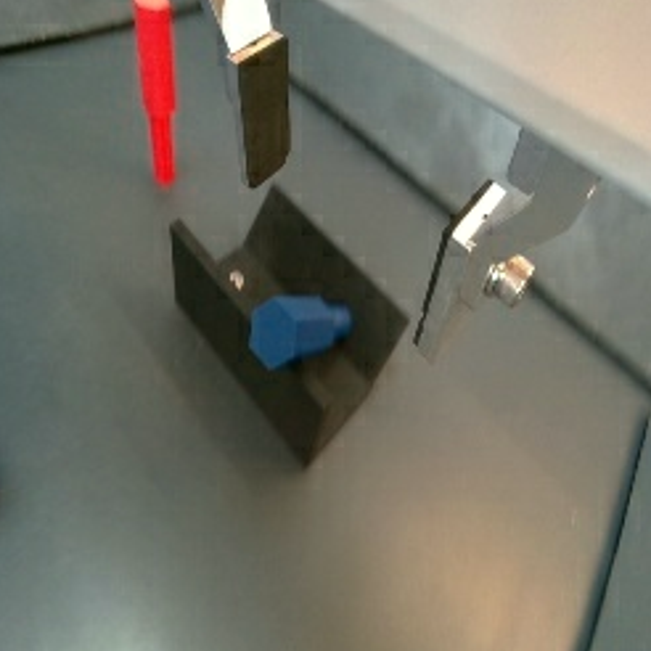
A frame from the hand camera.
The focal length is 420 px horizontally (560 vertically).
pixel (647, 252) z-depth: 32.4 cm
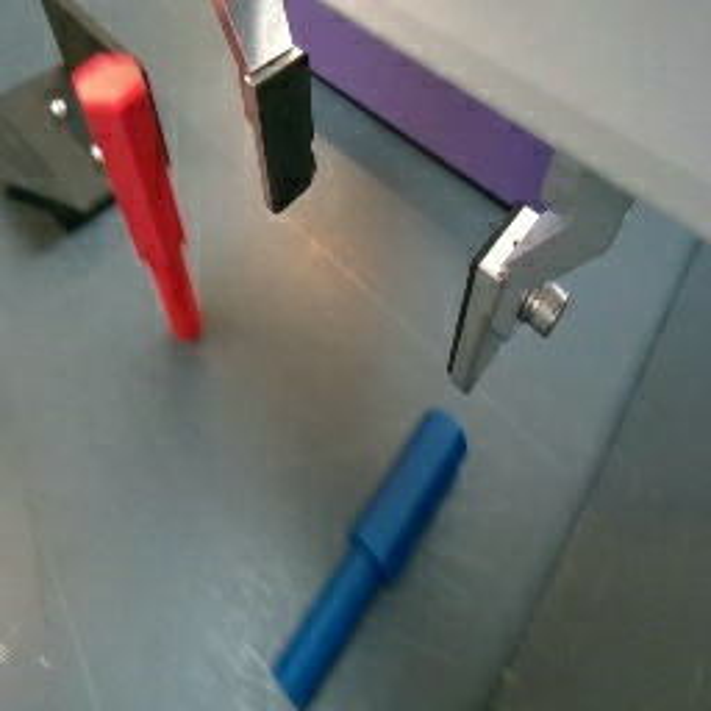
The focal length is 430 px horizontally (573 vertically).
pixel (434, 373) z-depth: 21.6 cm
